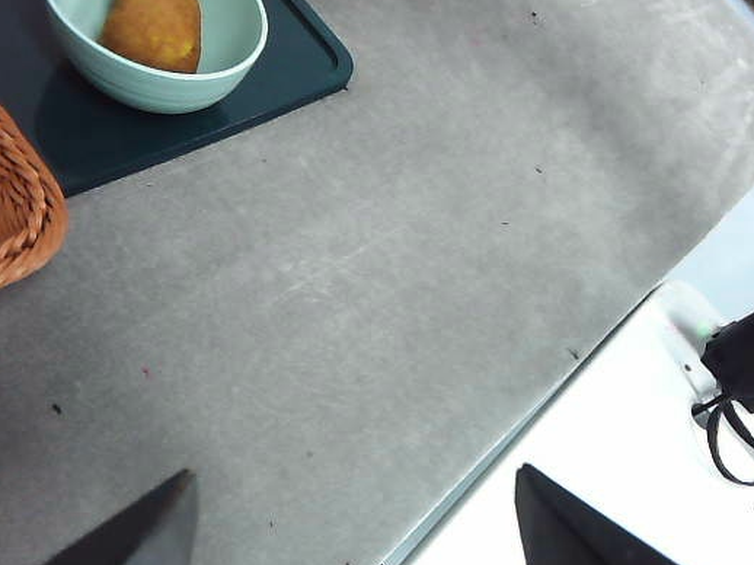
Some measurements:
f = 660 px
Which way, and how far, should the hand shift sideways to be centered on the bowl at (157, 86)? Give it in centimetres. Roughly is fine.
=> 11 cm to the left.
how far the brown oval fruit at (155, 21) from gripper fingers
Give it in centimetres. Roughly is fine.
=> 33 cm.
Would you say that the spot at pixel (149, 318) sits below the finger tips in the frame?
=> No.
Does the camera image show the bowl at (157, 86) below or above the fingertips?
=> Above.
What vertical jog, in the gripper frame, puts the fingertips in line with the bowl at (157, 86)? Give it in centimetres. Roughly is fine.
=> 7 cm up.
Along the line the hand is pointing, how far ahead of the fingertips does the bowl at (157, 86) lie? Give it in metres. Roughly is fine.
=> 0.27 m.
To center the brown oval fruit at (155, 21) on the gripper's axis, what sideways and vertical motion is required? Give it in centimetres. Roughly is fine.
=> 11 cm to the left, then 10 cm up.
